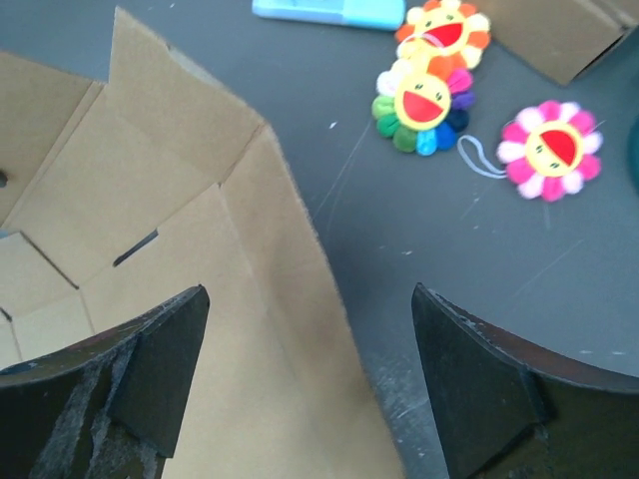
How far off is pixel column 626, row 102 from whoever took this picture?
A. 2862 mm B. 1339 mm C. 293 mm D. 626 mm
C
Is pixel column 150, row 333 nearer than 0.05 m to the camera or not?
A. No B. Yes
A
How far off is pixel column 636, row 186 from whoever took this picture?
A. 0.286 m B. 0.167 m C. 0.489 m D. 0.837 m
A
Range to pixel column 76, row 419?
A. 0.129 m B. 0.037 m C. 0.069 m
C
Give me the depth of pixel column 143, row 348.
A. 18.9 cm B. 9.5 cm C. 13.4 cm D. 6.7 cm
B
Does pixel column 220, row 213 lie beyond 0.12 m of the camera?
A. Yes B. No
A
